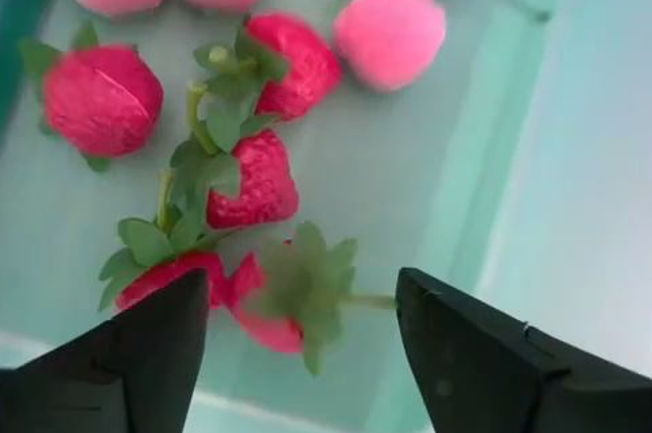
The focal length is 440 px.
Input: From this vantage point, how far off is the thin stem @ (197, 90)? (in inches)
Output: It's roughly 4.4 inches from the lens.
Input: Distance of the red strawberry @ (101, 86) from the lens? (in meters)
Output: Approximately 0.112 meters.
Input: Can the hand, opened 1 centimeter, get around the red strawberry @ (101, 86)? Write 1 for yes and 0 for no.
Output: 0
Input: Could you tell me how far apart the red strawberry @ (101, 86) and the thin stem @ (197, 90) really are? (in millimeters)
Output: They're about 25 millimeters apart.
